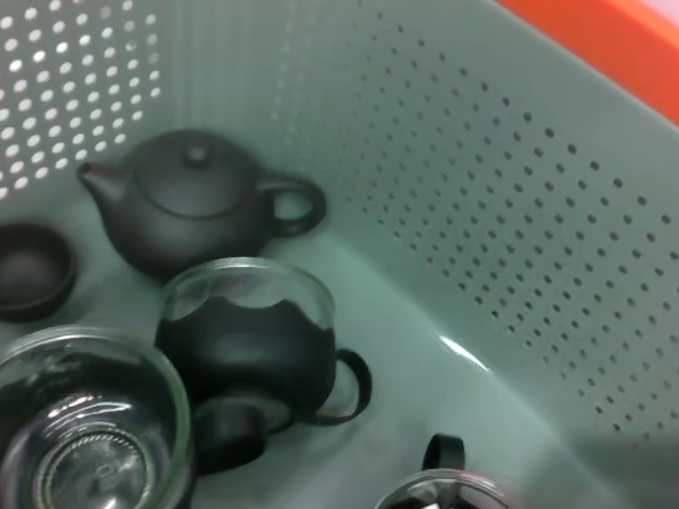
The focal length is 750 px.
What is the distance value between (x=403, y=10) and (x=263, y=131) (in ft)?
0.39

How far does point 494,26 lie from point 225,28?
135 mm

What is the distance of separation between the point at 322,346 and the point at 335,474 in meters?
0.07

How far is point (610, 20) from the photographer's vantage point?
0.768ft

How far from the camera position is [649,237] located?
26.6 cm

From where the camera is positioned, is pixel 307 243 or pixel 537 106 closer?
pixel 537 106

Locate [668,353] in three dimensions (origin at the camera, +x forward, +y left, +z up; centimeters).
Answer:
(28.8, -12.5, -3.8)

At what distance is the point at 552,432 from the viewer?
35.5cm

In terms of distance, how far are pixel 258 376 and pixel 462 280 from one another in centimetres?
11.7

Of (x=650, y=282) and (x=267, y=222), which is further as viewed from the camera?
(x=267, y=222)

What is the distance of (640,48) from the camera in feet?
0.76

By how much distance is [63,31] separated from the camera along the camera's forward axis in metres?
0.31

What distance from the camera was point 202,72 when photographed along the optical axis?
0.36 m

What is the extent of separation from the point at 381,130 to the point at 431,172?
0.096 feet

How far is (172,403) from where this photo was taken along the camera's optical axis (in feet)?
0.80

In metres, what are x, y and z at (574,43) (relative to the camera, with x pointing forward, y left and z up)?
(0.246, -0.077, 0.069)

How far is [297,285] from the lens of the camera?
0.30 meters

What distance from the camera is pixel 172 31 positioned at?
346 millimetres

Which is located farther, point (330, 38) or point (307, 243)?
point (307, 243)

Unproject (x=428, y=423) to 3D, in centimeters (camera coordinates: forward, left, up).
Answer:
(35.0, -4.1, -7.8)

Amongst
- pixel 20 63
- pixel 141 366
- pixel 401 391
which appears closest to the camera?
pixel 141 366

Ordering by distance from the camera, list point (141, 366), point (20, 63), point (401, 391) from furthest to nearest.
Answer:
1. point (401, 391)
2. point (20, 63)
3. point (141, 366)

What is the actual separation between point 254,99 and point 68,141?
88mm
